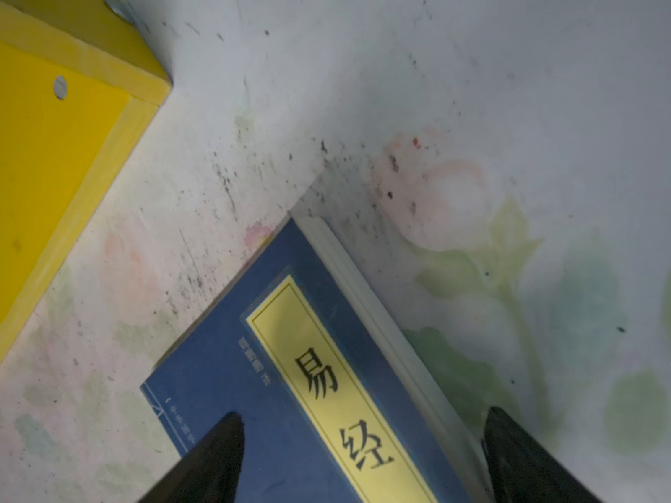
How far apart are the surface at (266, 175) and the surface at (198, 375) in real space, point to point? Use cm. Return JSON.
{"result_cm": 8.9}
I'm trying to figure out if the surface at (419, 93) or the surface at (237, 219) is closer to the camera. Which? Return JSON.
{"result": "surface at (419, 93)"}
What's the length of the vector from the surface at (173, 411) to the surface at (237, 219)? Use cm. Return JSON.
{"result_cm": 9.4}
Report the depth value at the surface at (266, 175). Use cm. Return JSON.
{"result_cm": 12.0}
what is distance of the surface at (173, 411) to the camera
Use cm. Return JSON.
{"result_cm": 14.2}
